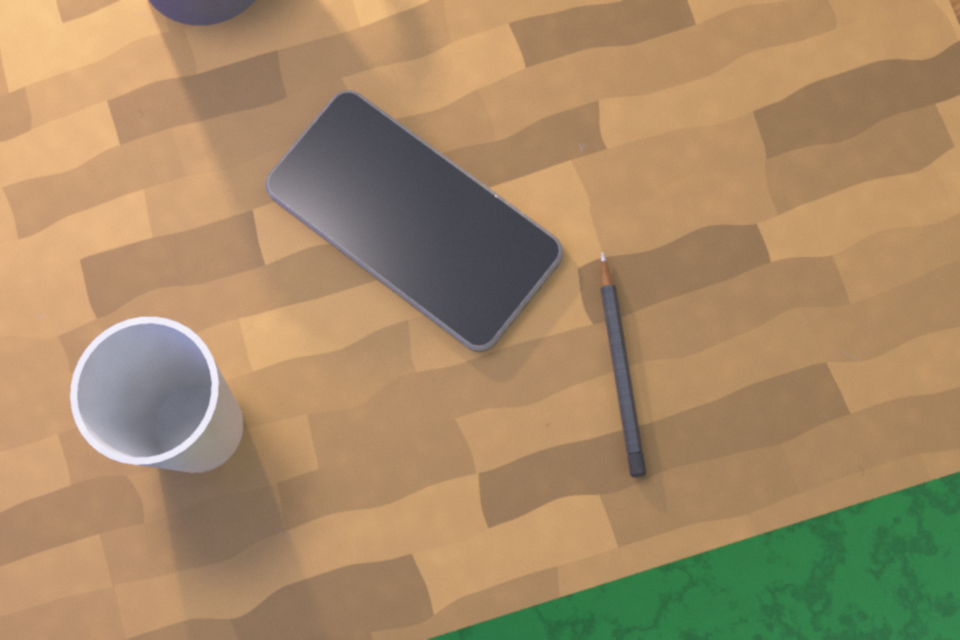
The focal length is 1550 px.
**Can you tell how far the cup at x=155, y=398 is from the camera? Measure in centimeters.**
79.1 cm from the camera.

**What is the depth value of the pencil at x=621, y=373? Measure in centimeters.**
I'd estimate 78.4 cm.

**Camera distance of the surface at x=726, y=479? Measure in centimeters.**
Approximately 77.5 cm.

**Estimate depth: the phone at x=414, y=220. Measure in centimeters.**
Around 81.1 cm.

